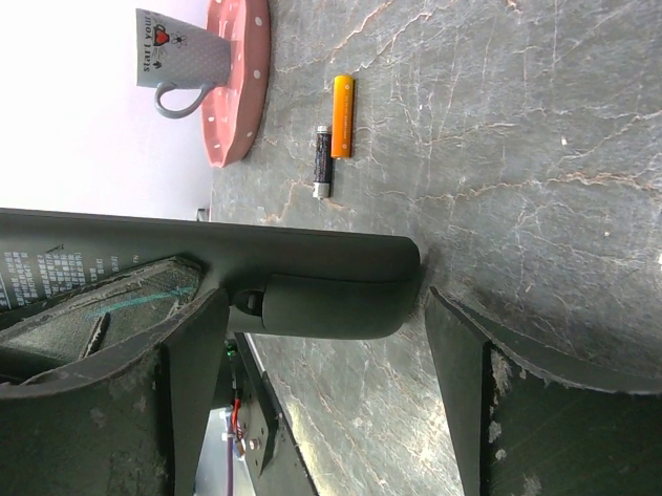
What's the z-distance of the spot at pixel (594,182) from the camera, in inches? 4.3
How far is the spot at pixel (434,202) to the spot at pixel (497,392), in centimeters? 9.3
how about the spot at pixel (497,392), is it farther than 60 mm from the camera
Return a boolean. true
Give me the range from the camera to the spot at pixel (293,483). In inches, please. 12.0
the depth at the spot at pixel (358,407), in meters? 0.223
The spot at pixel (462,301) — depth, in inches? 6.0
